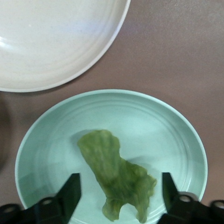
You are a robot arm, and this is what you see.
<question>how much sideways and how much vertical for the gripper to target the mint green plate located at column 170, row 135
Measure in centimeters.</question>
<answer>Shift 5.3 cm right and 2.9 cm up.</answer>
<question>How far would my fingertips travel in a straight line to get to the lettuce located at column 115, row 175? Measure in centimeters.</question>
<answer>The fingertips are 3.3 cm from the lettuce located at column 115, row 175.</answer>
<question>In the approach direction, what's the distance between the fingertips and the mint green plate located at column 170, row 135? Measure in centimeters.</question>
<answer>Looks like 4.5 cm.</answer>
